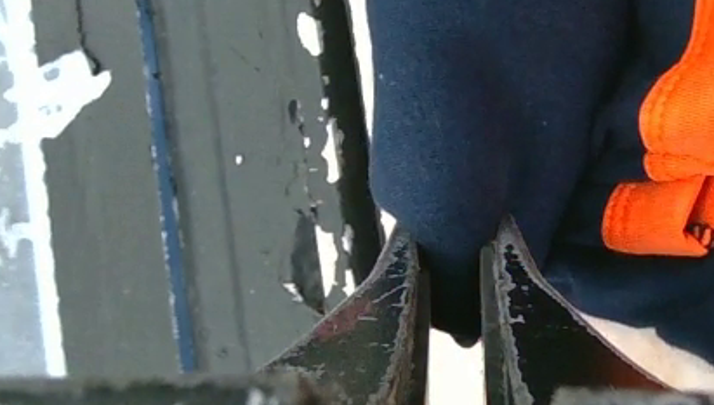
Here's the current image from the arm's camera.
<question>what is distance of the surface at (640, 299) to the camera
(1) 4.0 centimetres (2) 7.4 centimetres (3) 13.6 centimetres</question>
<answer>3</answer>
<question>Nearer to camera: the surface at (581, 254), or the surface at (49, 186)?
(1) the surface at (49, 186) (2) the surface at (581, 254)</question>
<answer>2</answer>
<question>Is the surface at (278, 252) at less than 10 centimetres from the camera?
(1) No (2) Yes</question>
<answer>1</answer>
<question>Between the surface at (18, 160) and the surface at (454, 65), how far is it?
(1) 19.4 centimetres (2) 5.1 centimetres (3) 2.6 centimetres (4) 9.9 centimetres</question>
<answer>1</answer>
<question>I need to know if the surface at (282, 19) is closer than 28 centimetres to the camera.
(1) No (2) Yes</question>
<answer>2</answer>
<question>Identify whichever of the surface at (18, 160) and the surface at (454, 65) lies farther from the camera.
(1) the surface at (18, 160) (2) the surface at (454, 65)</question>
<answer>1</answer>
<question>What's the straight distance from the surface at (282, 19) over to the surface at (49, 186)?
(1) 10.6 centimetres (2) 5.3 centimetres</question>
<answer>1</answer>
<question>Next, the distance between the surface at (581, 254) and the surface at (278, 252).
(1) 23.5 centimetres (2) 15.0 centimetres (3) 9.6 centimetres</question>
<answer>3</answer>
